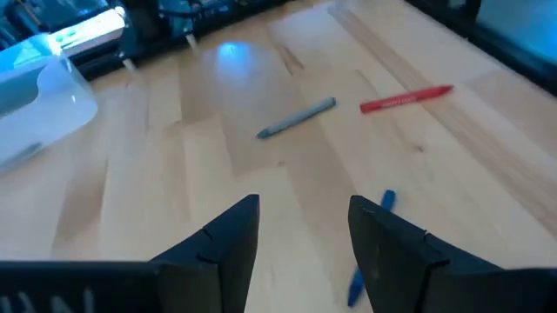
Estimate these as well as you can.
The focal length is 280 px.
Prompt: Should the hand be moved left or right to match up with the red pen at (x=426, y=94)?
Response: right

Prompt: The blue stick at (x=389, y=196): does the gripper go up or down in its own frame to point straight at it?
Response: down

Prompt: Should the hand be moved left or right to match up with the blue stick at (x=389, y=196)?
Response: right

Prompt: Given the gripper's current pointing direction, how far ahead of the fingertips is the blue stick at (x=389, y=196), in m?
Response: 0.095 meters

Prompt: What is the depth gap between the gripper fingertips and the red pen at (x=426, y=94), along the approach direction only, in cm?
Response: 17.5 centimeters

